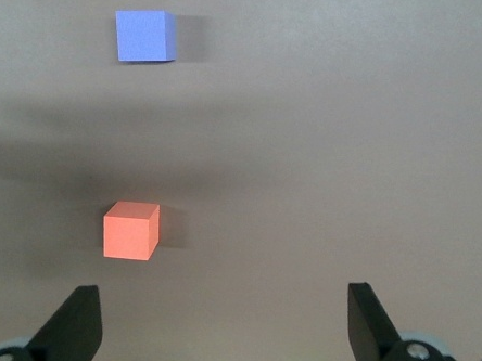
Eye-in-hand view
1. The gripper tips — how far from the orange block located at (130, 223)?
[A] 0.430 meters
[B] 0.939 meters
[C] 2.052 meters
[A] 0.430 meters
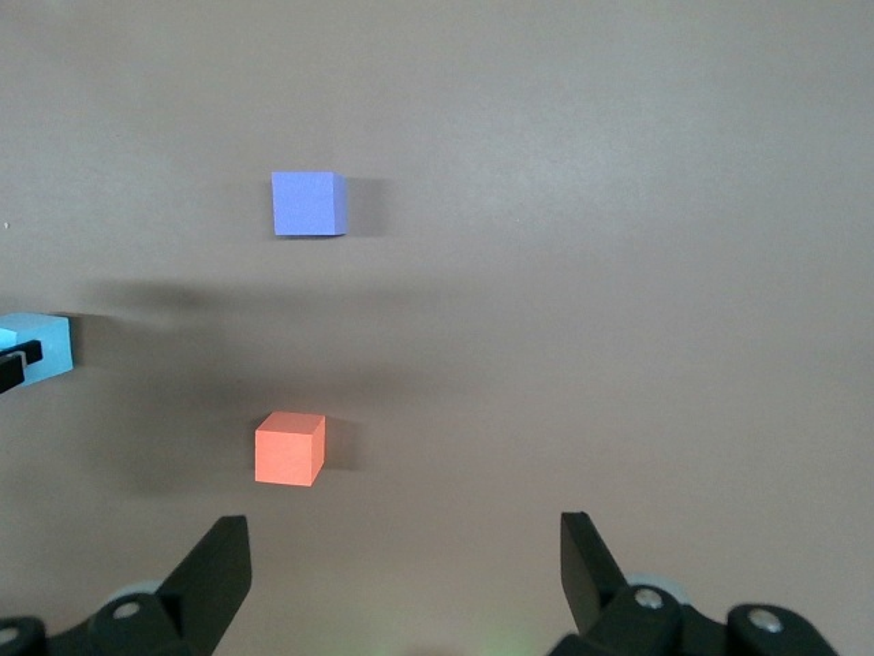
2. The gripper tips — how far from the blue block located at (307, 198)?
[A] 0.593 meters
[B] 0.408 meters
[B] 0.408 meters
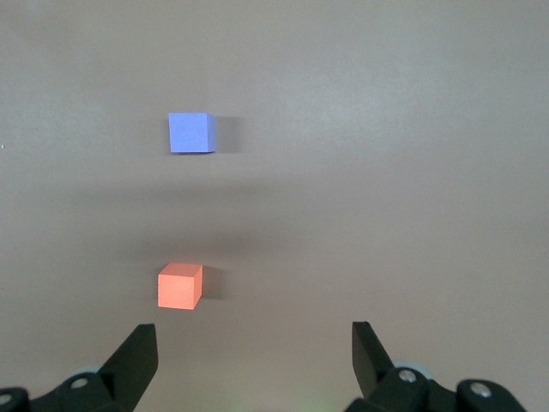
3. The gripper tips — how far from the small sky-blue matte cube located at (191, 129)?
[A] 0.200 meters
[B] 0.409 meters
[B] 0.409 meters
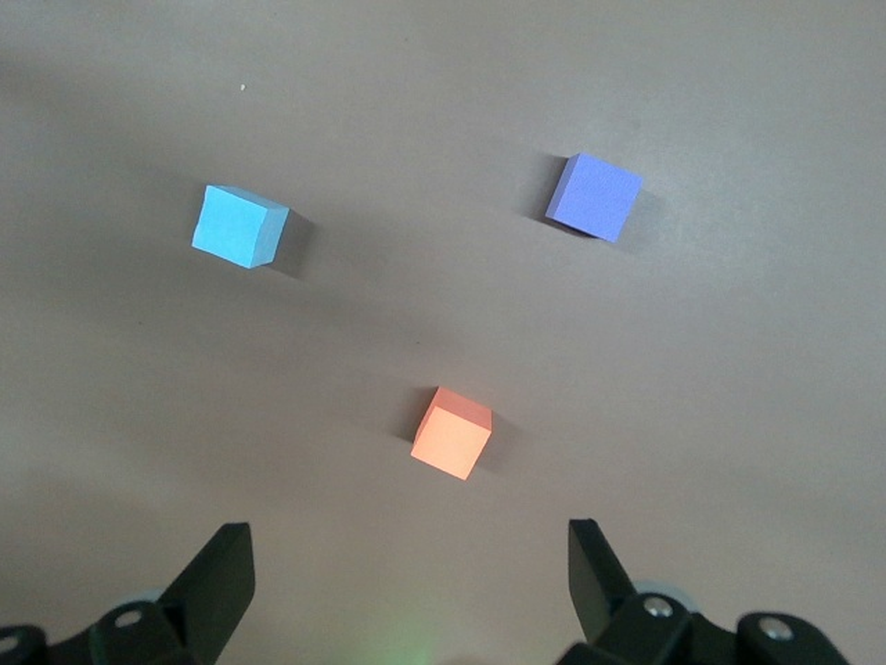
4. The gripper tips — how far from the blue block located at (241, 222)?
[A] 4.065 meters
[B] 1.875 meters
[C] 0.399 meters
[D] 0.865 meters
[C] 0.399 meters
